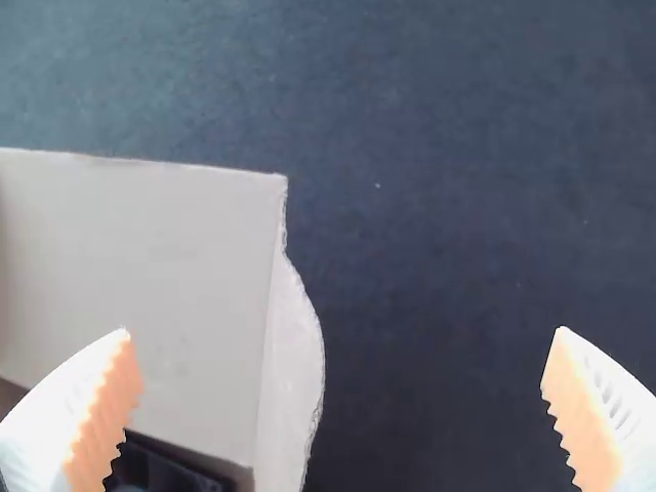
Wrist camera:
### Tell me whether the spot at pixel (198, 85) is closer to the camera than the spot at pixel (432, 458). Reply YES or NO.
NO.

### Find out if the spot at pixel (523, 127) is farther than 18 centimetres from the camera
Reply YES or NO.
YES.

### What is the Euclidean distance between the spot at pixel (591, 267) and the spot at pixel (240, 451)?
It's about 24.9 centimetres.

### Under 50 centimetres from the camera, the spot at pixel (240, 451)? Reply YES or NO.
YES.

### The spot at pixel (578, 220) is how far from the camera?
Maybe 35.1 centimetres.

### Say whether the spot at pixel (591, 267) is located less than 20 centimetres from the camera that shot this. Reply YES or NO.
NO.

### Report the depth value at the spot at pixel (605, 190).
Somewhere near 35.6 centimetres.

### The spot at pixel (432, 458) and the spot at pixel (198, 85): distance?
Just about 32.1 centimetres.

